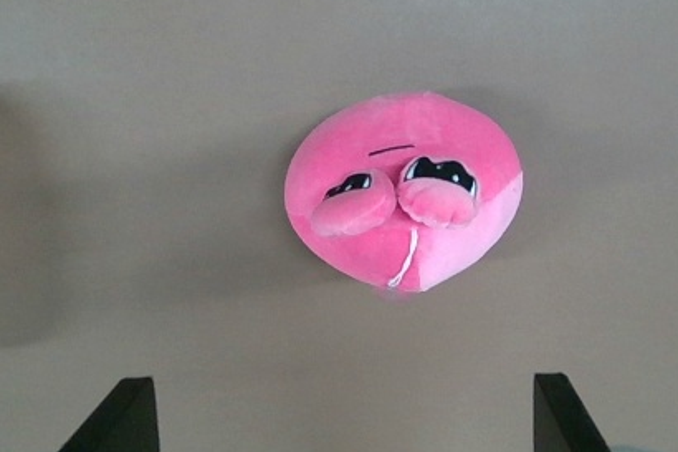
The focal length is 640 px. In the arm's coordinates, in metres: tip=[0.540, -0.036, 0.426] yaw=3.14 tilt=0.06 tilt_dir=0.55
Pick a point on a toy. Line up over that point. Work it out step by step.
Toy: at (404, 187)
Spot straight below the gripper: (388, 186)
Error right in the image ≈ 0.010 m
Error up in the image ≈ -0.002 m
Image right, in the arm's axes = (cos(yaw), sin(yaw)) = (cos(3.14), sin(3.14)) = (-1.000, 0.002)
Image up, in the arm's axes = (-sin(yaw), cos(yaw)) = (-0.002, -1.000)
Move = error right * image right + error up * image up = 0.010 * (-1.000, 0.002) + (-0.002) * (-0.002, -1.000) = (-0.010, 0.002) m
New position = tip + move = (0.540, -0.036) + (-0.010, 0.002) = (0.530, -0.034) m
Length of the move = sqrt((-0.010)^2 + 0.002^2) = 0.010 m
Lined up before the move (within 0.02 m)? 0.010 < 0.02, so yes
